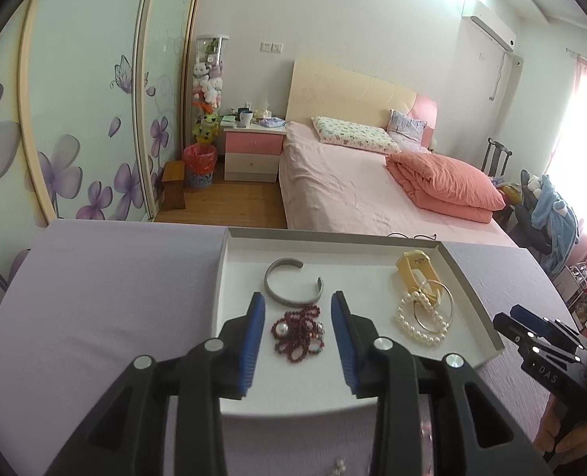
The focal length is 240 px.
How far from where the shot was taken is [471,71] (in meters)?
1.651

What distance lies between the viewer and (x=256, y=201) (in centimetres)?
173.8

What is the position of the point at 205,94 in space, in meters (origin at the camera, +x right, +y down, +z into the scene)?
(-0.671, -1.094, 1.528)

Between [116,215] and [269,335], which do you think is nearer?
[269,335]

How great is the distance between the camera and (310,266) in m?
0.303

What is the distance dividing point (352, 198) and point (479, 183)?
845 millimetres

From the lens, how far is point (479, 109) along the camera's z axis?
1961 millimetres

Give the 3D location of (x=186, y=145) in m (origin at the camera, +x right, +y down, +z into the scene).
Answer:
(-0.947, -0.814, 1.882)

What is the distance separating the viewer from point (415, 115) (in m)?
1.934

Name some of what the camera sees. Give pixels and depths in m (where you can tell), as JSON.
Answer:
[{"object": "nightstand", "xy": [254, 152], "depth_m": 1.777}, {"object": "pearl bracelet", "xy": [418, 322]}, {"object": "white tray", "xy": [236, 271], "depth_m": 0.276}, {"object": "pink bed", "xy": [359, 188], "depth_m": 1.200}, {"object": "yellow watch", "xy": [416, 273]}, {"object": "dark red bead necklace", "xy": [298, 334]}]

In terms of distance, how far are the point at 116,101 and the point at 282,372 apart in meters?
1.230

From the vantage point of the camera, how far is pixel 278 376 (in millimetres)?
192

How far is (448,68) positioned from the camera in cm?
166.2

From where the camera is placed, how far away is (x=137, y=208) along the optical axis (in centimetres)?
121.2

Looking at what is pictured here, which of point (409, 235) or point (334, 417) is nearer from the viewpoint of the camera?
point (334, 417)

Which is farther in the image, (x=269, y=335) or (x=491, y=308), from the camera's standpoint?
(x=491, y=308)

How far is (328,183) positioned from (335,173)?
5.92 inches

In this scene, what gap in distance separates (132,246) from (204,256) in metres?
0.107
